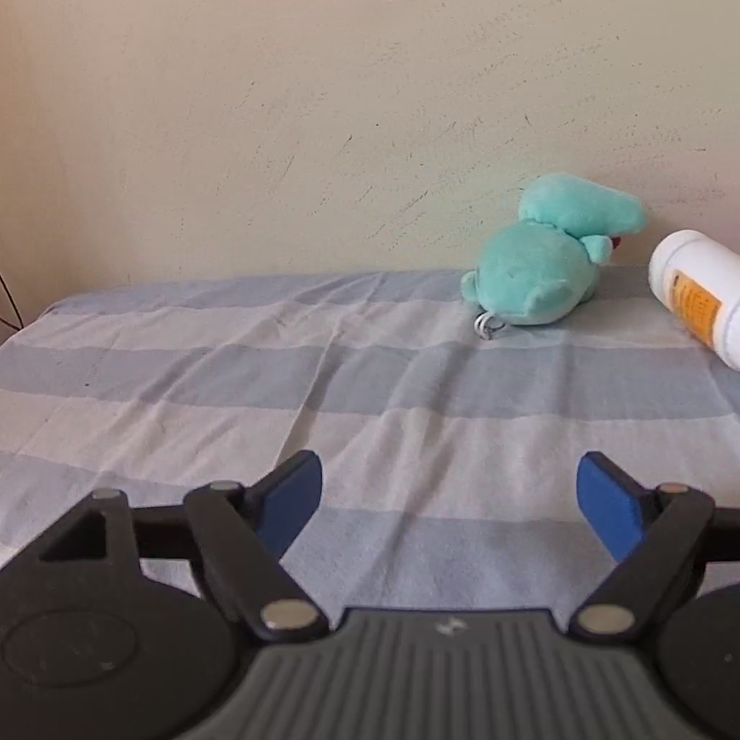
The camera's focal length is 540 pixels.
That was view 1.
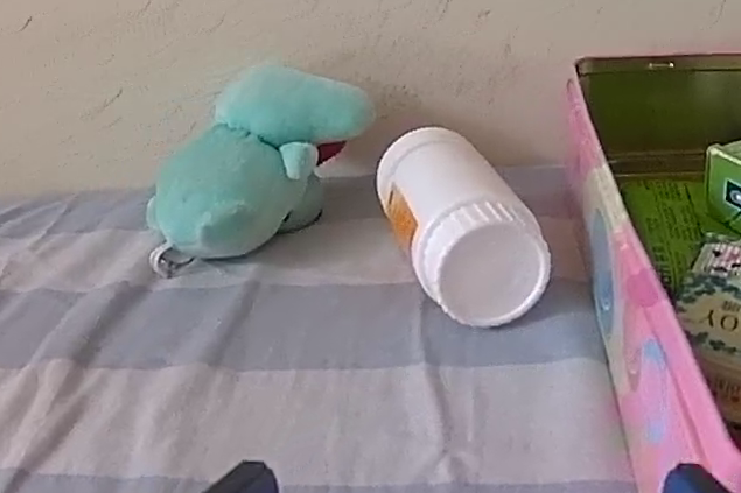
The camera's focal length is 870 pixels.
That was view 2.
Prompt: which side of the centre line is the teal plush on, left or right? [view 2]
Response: left

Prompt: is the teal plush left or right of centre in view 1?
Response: right

